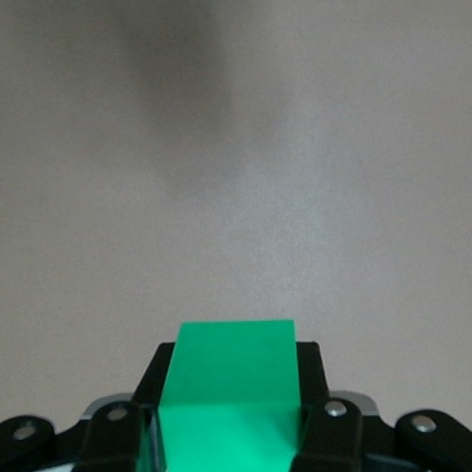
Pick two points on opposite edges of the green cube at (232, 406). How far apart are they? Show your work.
Actual size ≈ 3.3 cm
Edges: (159, 406), (299, 406)
Apparent size = 299 - 159 = 140 px
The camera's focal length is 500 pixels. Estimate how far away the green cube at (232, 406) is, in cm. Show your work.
Depth = focal length × actual size / apparent size = 500 × 3.3 / 140 = 11.8 cm
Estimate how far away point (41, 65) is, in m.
0.29
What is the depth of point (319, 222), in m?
0.33
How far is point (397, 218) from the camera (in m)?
0.33
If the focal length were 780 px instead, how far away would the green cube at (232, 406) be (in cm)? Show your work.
Depth = focal length × actual size / apparent size = 780 × 3.3 / 140 = 18.4 cm
